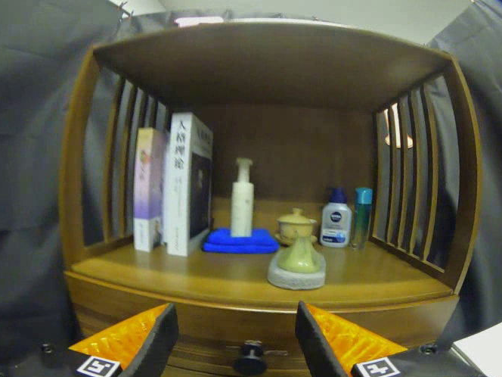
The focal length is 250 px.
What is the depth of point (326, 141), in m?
0.56
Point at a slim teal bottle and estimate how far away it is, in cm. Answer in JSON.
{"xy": [364, 193], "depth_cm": 44.8}
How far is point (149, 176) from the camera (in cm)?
38.5
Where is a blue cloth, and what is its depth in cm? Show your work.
Pixel: (259, 244)
Endpoints: (206, 240), (276, 241)
Size in pixels = √((276 − 206)² + (241 − 240)²) = 70 px
Physical size ≈ 12.4 cm
Distance from the camera = focal length × physical size / size in pixels = 250 × 12.4 / 70 = 44.3 cm
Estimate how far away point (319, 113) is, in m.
0.55
